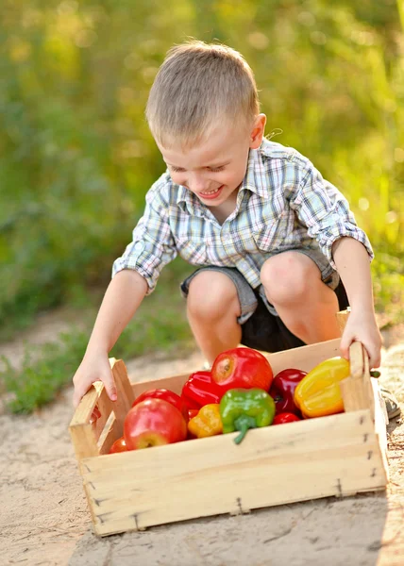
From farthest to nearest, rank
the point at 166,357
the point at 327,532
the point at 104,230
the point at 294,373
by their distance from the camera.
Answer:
the point at 104,230
the point at 166,357
the point at 294,373
the point at 327,532

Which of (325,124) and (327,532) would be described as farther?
(325,124)

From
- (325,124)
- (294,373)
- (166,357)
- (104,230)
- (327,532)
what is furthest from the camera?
(325,124)

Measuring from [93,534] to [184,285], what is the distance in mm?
1056

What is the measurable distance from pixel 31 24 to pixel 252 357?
13.6ft

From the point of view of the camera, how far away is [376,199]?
414 centimetres

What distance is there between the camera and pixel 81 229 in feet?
16.3

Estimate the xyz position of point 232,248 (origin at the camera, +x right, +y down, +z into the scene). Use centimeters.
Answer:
(11, -12, 261)

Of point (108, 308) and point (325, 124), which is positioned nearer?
point (108, 308)

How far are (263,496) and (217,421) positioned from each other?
26 cm

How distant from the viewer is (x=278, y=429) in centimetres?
188

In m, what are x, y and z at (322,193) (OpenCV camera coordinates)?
(0.40, -0.29, 2.44)

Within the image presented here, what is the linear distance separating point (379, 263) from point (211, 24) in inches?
95.4

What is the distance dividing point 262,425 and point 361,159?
11.3 feet

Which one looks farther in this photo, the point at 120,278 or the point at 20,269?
the point at 20,269

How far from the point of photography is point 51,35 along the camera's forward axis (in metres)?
5.61

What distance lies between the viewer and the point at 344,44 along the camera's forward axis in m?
4.99

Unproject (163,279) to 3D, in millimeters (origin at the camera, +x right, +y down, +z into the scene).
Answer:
(-263, -23, 5113)

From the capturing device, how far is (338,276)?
2.63 m

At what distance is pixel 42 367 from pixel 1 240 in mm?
1749

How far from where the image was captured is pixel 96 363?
7.46 ft

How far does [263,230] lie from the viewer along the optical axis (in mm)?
2559

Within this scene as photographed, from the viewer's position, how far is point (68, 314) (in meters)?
4.97
